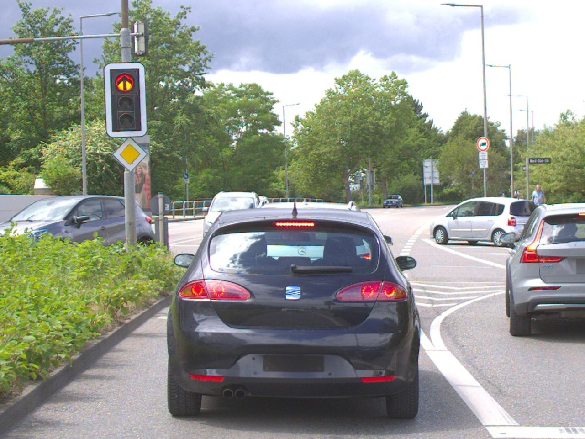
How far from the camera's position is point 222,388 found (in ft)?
33.6

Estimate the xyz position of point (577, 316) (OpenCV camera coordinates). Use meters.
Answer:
(3.04, 1.02, 16.67)

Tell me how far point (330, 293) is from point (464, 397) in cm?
248

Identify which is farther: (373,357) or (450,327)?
(450,327)

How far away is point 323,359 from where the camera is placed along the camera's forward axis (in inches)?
398

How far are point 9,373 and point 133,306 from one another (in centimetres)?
765

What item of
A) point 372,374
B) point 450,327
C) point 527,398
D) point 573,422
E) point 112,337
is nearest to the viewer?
point 372,374

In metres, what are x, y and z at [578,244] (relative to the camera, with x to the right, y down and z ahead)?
(3.02, 0.26, 16.49)

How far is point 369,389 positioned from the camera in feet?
32.2

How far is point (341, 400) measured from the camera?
10.1 metres

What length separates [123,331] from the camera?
53.2 ft

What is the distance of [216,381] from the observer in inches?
401

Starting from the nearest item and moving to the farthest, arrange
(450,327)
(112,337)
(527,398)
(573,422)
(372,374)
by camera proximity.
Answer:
(372,374) → (573,422) → (527,398) → (112,337) → (450,327)

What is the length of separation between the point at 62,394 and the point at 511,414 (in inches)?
132

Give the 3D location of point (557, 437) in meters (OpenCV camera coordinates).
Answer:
(1.73, 1.41, 10.16)

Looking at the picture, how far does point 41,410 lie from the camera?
35.5 feet

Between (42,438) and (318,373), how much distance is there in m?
1.82

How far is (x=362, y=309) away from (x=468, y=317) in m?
10.5

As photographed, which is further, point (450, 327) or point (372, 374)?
point (450, 327)

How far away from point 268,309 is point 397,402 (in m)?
1.10

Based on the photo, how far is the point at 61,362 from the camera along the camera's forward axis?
11.7m

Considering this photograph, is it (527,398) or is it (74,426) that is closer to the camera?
(74,426)

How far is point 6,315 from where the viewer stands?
1351cm
